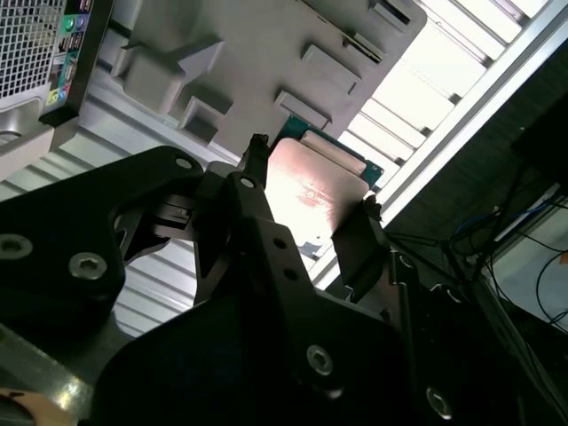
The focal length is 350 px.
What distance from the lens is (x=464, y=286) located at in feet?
3.608

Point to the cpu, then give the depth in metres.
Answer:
(312,182), 0.142 metres

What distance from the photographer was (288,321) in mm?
65

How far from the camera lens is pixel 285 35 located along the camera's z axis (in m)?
0.314

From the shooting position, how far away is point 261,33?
1.032ft

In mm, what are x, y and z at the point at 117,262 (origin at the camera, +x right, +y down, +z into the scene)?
(-32, 10, 68)

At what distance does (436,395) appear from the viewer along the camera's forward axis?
0.066 metres

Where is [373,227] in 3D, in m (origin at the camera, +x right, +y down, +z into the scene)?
(0.035, 0.006, 0.135)

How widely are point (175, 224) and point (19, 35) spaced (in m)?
0.239

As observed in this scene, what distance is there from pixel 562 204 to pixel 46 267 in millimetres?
1426

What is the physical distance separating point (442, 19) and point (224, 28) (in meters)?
0.192

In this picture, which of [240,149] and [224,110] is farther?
[240,149]

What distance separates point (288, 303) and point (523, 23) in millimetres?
361

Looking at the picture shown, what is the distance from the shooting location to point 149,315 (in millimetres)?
528

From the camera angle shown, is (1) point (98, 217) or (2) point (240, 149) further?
(2) point (240, 149)

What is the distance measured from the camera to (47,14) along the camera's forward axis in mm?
256

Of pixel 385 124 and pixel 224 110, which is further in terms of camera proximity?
pixel 385 124

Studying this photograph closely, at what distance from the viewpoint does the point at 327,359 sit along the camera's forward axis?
0.206 ft
